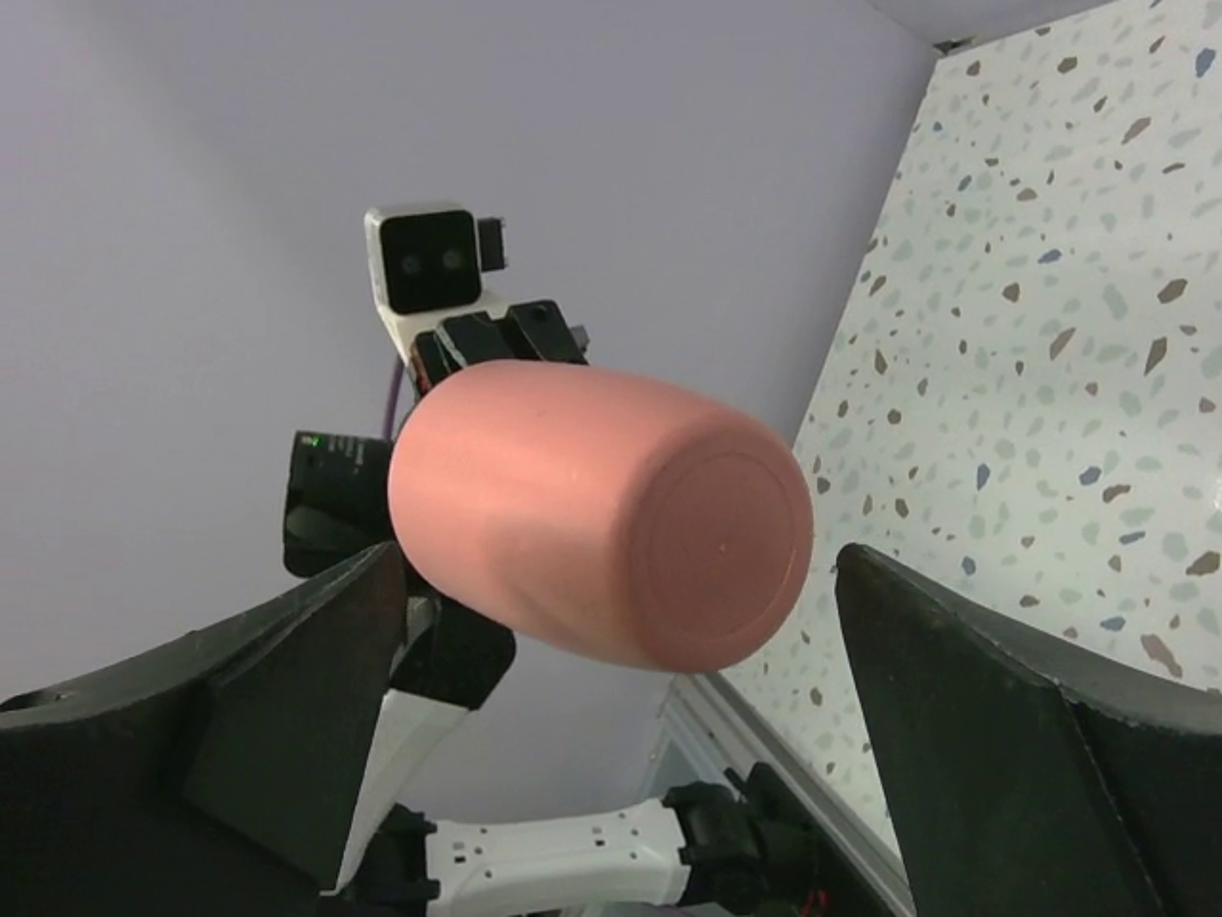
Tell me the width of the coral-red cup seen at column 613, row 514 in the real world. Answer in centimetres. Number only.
6.0
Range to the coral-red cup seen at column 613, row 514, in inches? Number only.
5.4
